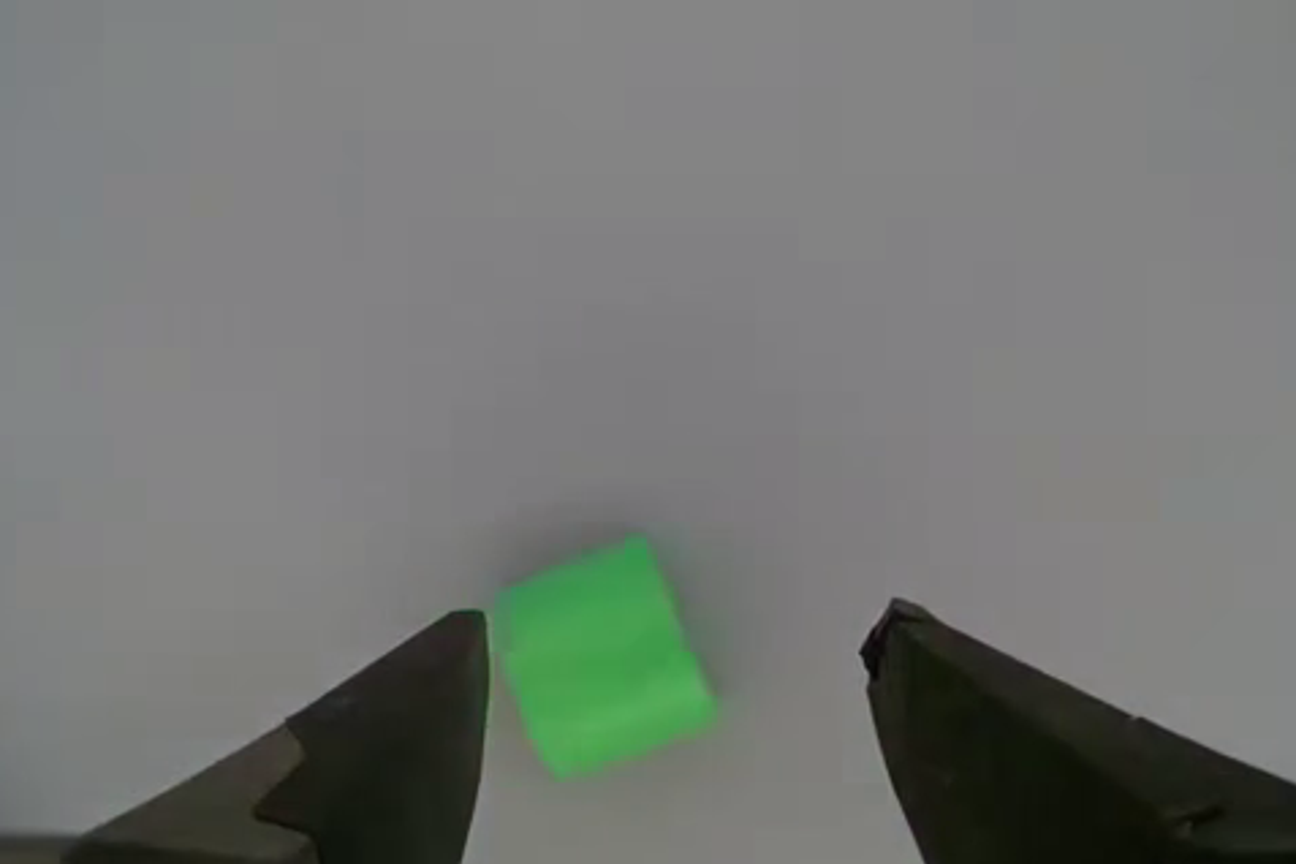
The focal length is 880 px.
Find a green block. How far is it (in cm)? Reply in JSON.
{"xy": [601, 669], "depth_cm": 16.1}
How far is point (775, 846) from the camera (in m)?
0.202
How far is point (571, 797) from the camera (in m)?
0.194
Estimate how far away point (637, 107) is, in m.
0.158
